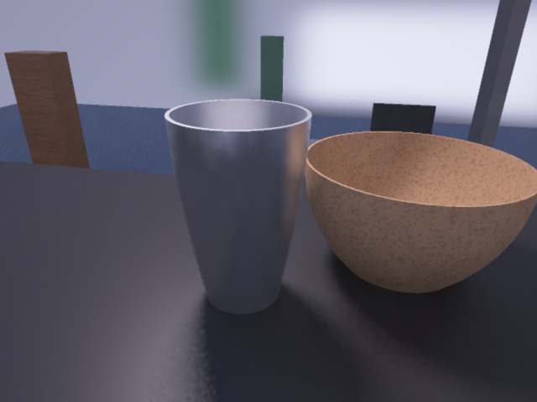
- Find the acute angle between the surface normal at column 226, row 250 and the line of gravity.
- 82 deg
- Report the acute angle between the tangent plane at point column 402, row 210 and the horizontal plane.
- 88 deg
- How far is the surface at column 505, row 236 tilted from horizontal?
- 78 deg
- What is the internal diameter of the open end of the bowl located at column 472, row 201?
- 7.1 inches
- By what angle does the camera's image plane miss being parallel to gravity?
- 25 deg
